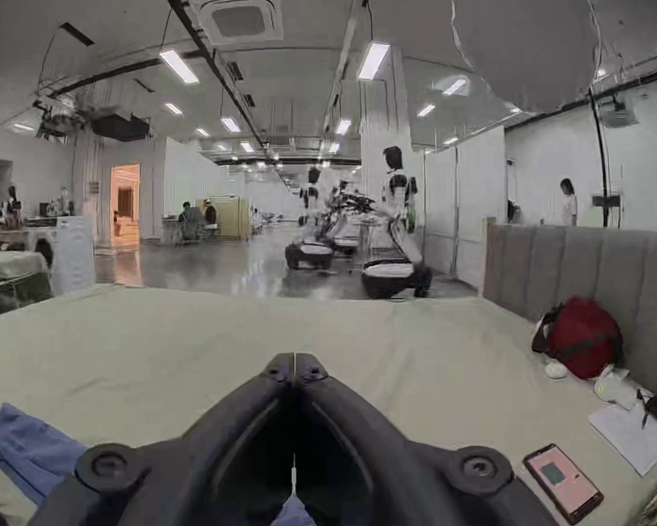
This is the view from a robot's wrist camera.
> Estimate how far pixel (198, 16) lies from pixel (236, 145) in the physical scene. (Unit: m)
Approximately 6.165 m
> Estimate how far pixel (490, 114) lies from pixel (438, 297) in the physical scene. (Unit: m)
Approximately 8.687 m
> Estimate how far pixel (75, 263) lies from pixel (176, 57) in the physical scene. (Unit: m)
Approximately 3.505 m
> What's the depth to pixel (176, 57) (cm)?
Approximately 296.9 cm
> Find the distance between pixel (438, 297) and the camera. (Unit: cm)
Approximately 275.6 cm
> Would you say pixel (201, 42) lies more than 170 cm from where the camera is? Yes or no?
Yes
